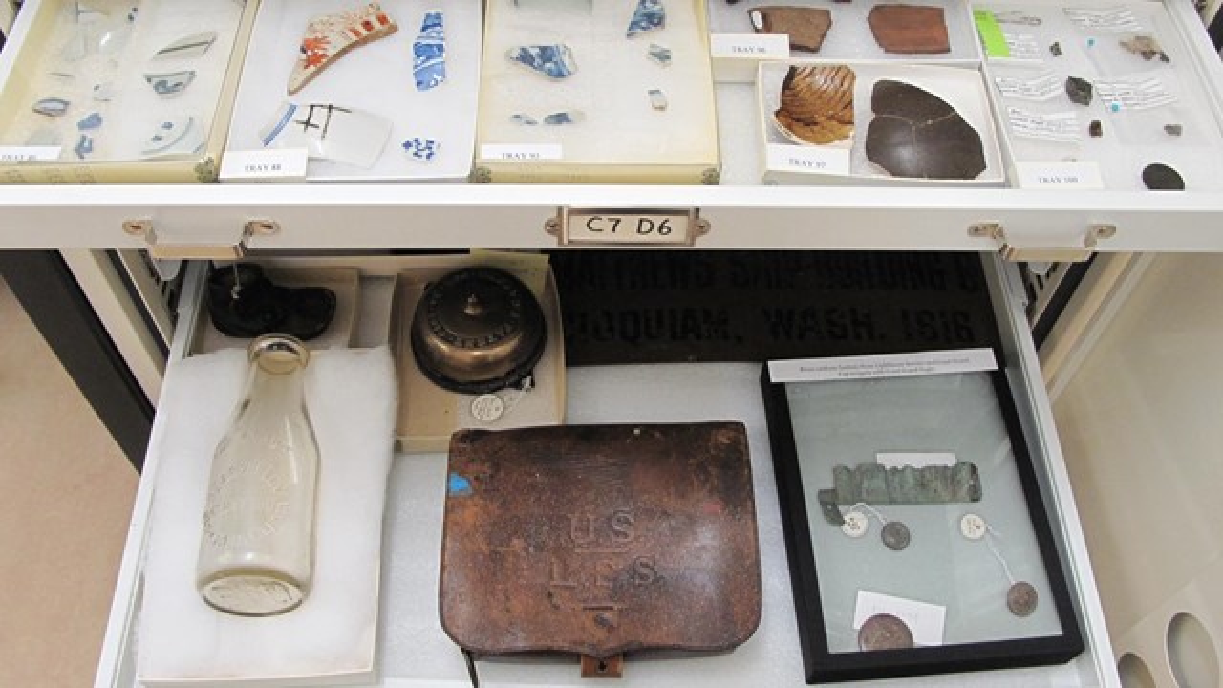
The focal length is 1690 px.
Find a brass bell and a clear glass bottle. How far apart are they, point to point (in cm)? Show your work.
Brass bell: at (478, 331), depth ≈ 130.1 cm
Clear glass bottle: at (262, 490), depth ≈ 121.5 cm
Difference across the image ≈ 18.8 cm
Depth difference = 130.1 − 121.5 = 8.6 cm
Straight-line distance = √(difference across the image² + depth difference²) = √(18.8² + 8.6²) = 20.7 cm
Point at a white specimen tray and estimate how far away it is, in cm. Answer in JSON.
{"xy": [858, 165], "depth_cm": 112.8}
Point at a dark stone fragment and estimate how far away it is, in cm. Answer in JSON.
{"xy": [922, 134], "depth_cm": 113.3}
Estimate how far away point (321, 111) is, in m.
1.13
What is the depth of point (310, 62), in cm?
116.2
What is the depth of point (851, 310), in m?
1.38
